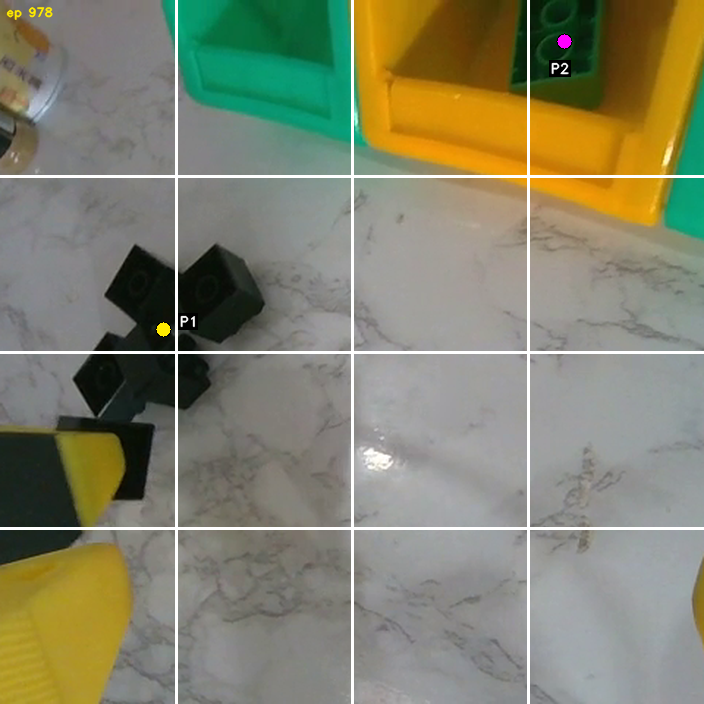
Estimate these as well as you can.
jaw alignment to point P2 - right 5.5 cm, then up 8.9 cm
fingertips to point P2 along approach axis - 17.1 cm
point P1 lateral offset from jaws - left 11.7 cm
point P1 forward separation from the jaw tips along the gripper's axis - 17.9 cm
